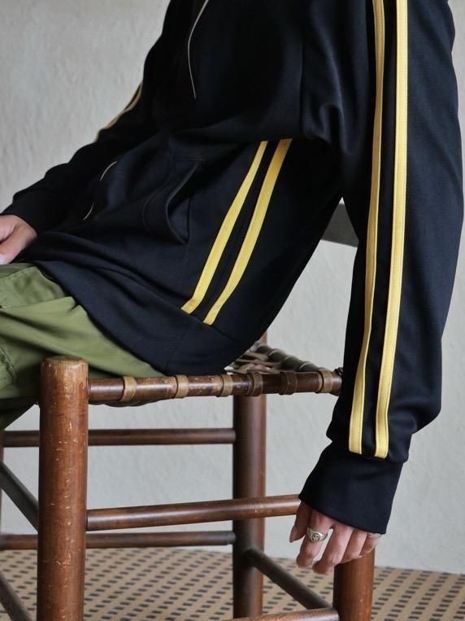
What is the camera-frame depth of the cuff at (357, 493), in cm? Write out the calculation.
Opposite edges: (308, 475), (393, 502)
True size across the line of sight ≈ 8.9 cm
Size in the image = sqrt((393 - 308)^2 + (502 - 475)^2) = 89 px
Focal length ≈ 1600 px
Depth = focal length * true size / size in the image = 1600 * 8.9 / 89 = 160.0 cm
